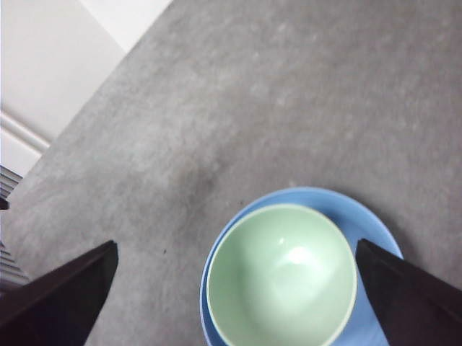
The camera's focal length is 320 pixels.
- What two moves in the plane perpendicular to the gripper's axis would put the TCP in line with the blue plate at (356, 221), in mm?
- right: 118 mm, down: 90 mm
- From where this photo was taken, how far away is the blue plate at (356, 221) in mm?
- ~322 mm
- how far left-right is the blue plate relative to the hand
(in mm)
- right: 118 mm
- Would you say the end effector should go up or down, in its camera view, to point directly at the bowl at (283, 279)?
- down
